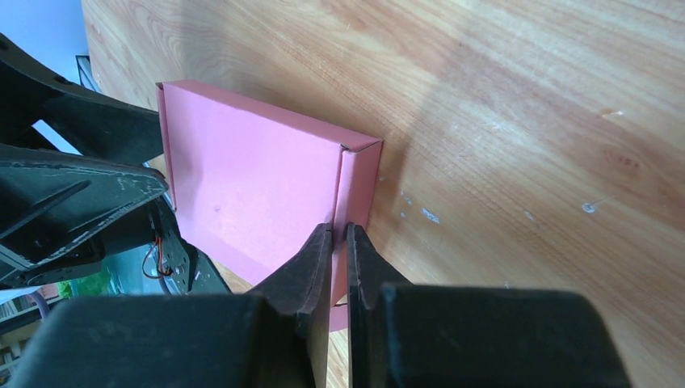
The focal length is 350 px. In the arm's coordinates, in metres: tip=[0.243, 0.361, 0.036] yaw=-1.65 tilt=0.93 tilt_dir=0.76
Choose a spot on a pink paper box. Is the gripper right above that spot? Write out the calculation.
Pink paper box: pixel (272, 170)
Where the gripper would land: (365, 217)
Offset right in the picture ≈ -0.026 m
Offset up in the picture ≈ 0.025 m
Picture right, in the arm's axes = (cos(yaw), sin(yaw)) = (cos(-1.65), sin(-1.65)) = (-0.079, -0.997)
Picture up, in the arm's axes = (-sin(yaw), cos(yaw)) = (0.997, -0.079)
Move = offset right * picture right + offset up * picture up = -0.026 * (-0.079, -0.997) + 0.025 * (0.997, -0.079) = (0.027, 0.024) m
New position = tip + move = (0.243, 0.361) + (0.027, 0.024) = (0.270, 0.385) m
Length of the move = sqrt(0.027^2 + 0.024^2) = 0.036 m
Lined up (within 0.02 m)? 0.036 >= 0.02, so no
